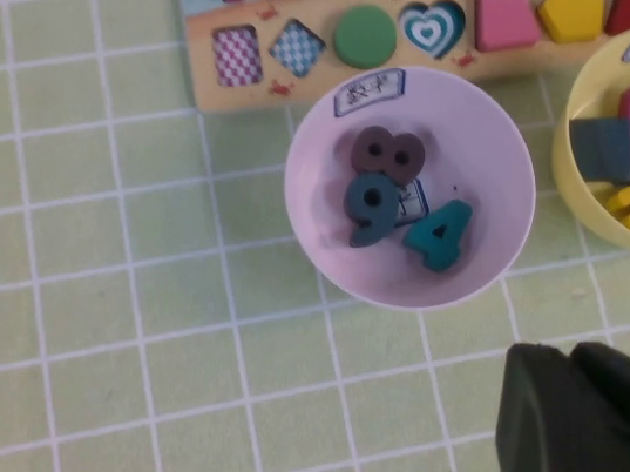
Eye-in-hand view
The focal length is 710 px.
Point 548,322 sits 0.373 metres from the camera.
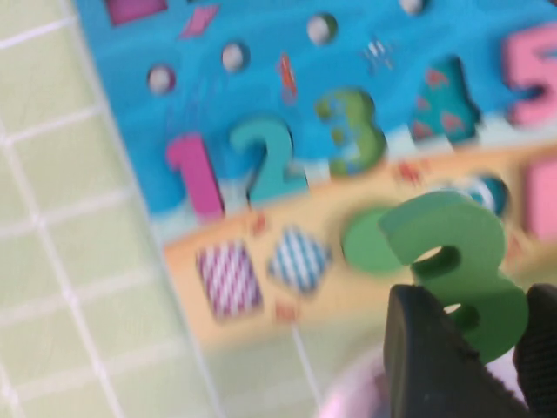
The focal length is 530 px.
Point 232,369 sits 0.263 metres from the camera.
